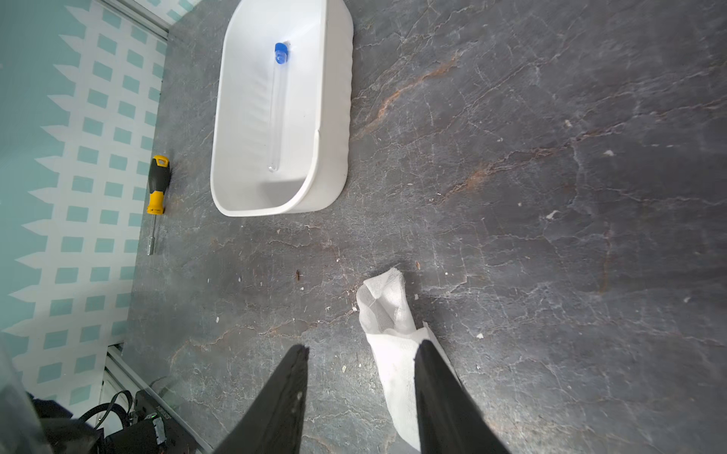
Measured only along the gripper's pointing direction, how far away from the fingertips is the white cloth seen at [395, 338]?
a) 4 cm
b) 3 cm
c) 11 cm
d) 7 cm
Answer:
d
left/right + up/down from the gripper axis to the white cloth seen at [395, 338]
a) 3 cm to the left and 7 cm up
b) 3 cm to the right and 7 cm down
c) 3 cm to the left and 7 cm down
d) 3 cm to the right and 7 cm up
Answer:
b
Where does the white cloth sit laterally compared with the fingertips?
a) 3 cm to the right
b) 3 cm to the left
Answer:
a
